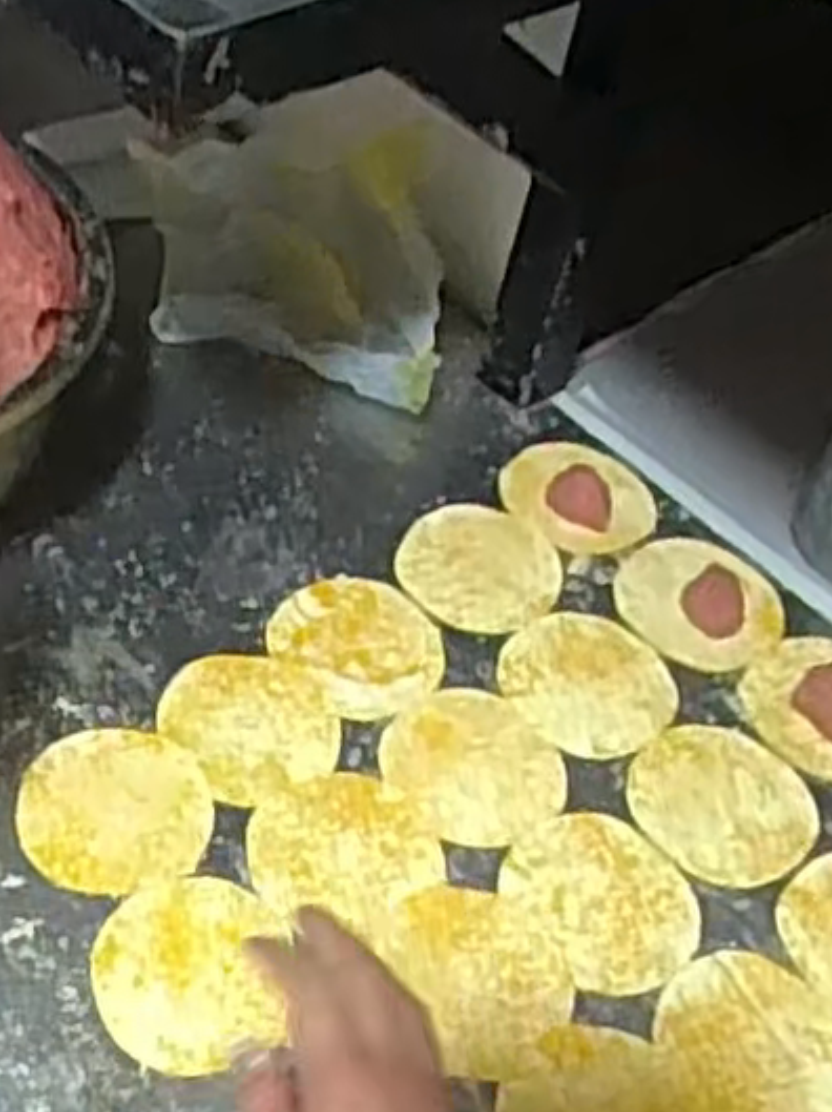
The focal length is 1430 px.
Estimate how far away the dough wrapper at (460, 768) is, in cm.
66.2
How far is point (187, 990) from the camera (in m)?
0.58
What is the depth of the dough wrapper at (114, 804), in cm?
62.8
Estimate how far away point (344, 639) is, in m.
0.70
